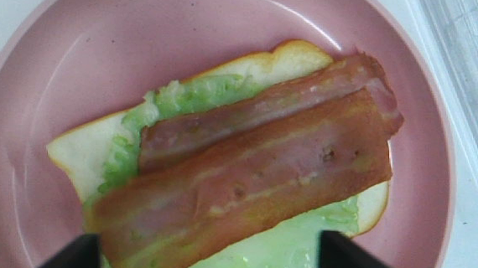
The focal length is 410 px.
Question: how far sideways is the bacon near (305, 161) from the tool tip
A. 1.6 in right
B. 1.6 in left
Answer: A. 1.6 in right

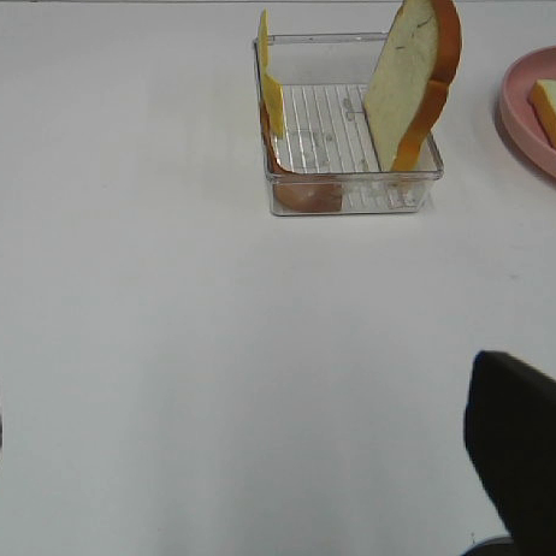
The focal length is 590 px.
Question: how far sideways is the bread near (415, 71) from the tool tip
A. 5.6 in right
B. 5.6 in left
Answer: A. 5.6 in right

